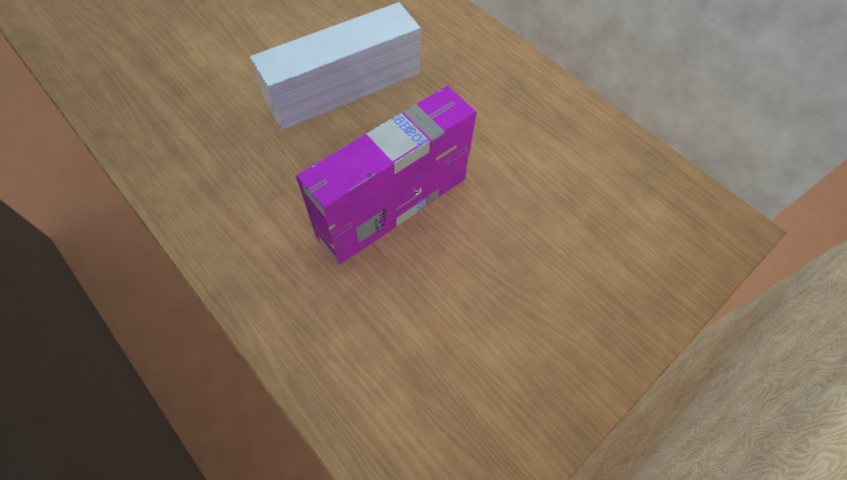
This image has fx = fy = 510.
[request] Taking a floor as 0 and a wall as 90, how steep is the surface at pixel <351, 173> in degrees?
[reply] 0
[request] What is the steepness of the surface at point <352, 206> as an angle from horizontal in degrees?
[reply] 90
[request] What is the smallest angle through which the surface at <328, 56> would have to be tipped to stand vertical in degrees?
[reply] 89
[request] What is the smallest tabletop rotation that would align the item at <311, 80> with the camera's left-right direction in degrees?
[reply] 31
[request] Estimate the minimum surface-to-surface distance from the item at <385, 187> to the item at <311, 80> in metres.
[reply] 0.122
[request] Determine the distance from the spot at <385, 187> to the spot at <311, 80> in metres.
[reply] 0.181
